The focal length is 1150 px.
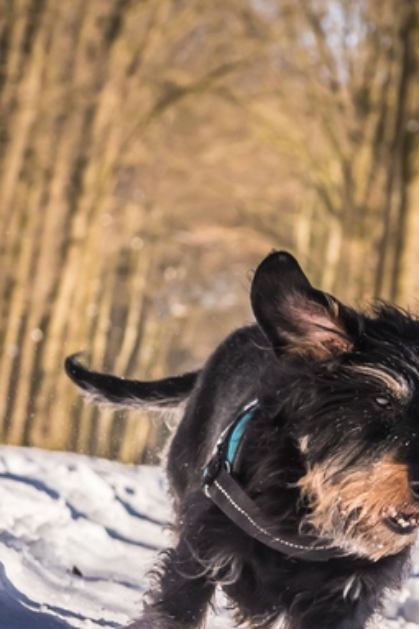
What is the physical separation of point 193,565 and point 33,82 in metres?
12.8

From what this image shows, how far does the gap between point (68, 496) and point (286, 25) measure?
21420 mm

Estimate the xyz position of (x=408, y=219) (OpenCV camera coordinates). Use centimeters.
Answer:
(316, -151, 1828)

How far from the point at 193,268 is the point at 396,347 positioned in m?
37.4

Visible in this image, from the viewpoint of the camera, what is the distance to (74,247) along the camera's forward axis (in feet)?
70.2

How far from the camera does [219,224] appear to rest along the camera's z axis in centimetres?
3718

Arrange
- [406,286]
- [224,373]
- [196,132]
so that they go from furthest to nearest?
1. [196,132]
2. [406,286]
3. [224,373]

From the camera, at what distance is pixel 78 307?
76.5 feet

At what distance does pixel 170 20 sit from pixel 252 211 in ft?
44.2

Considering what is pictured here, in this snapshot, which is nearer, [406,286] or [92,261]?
[406,286]

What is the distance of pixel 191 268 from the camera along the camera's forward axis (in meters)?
41.5

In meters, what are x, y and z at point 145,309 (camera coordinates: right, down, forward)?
(-2.26, -0.17, 40.94)

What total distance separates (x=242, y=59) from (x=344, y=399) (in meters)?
22.0

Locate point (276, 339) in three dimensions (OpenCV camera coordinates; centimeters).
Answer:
(24, 9, 402)

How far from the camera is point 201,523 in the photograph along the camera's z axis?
4322 millimetres

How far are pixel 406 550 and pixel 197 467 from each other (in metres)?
1.17

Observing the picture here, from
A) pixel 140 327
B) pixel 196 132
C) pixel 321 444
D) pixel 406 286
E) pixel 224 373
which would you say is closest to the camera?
pixel 321 444

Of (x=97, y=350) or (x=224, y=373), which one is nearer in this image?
(x=224, y=373)

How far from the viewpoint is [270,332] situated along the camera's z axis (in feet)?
13.1

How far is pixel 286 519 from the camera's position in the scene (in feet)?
13.6

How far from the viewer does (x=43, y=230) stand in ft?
70.9

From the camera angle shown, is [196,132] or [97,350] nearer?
[97,350]

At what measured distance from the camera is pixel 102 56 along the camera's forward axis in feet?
68.2
